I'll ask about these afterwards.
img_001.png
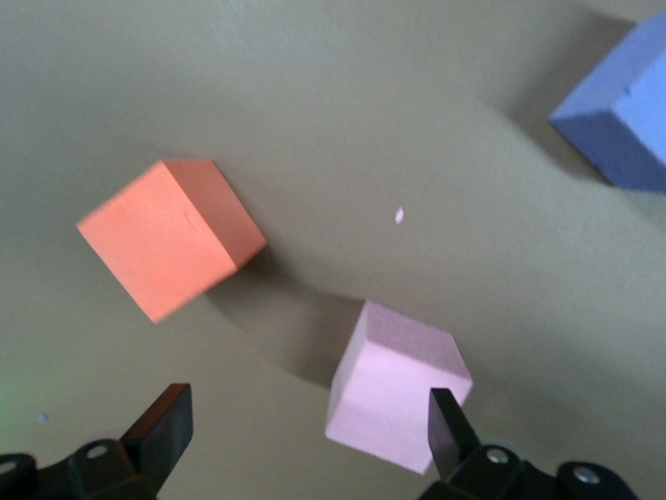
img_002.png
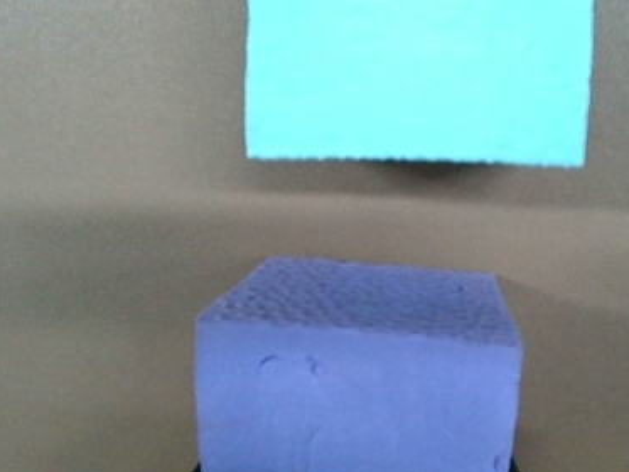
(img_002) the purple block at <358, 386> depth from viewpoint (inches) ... 4.4
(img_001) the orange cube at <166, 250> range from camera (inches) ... 7.7
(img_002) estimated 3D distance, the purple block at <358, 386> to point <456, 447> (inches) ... 0.8
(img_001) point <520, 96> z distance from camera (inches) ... 8.7
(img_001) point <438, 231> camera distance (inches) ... 9.6
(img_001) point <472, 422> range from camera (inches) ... 10.8
